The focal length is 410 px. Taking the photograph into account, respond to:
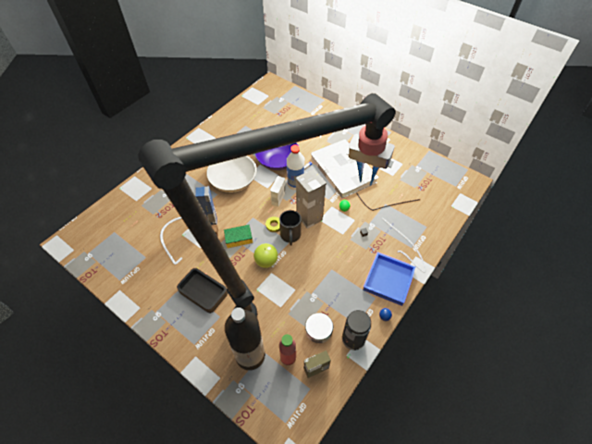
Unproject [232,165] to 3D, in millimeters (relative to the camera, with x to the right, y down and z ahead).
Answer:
(-252, -226, 1647)

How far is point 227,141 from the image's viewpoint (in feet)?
2.355

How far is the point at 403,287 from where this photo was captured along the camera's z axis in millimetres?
1350

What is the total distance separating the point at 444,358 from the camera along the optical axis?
203.5 centimetres

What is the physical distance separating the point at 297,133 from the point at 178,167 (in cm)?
24.6

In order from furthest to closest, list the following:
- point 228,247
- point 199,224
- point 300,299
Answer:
point 228,247
point 300,299
point 199,224

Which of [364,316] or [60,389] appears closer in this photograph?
[364,316]

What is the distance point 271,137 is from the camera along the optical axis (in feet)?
2.498

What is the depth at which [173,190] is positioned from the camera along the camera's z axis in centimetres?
70.4

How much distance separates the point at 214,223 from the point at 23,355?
54.13 inches

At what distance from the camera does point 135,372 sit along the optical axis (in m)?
2.003

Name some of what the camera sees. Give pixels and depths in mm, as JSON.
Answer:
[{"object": "box", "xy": [310, 198], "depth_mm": 1351}, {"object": "bottle", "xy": [245, 339], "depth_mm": 1007}, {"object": "bowl", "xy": [232, 174], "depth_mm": 1635}, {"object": "can", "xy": [318, 327], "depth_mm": 1238}]

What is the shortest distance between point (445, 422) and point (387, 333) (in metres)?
0.919

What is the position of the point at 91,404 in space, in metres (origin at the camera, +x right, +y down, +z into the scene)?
(-0.950, 0.847, 1.919)

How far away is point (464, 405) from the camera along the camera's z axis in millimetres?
1910

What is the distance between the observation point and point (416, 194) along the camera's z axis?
1577mm

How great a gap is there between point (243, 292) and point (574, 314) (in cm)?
192.8

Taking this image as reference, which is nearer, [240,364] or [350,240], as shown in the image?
[240,364]
